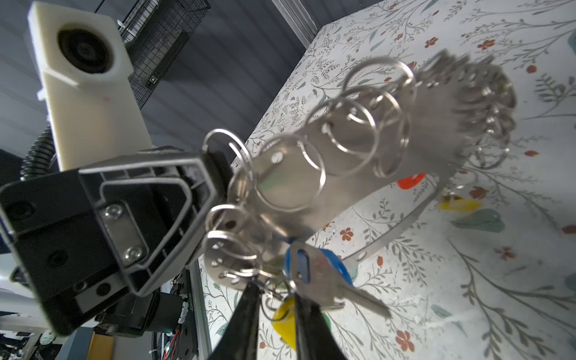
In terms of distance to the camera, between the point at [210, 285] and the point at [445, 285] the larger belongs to the point at [210, 285].
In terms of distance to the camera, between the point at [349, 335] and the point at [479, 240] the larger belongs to the point at [349, 335].
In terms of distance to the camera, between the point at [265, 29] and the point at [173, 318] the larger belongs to the point at [265, 29].
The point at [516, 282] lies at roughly six inches from the camera.
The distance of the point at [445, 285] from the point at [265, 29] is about twenty-nine inches.
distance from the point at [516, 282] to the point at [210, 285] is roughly seventeen inches
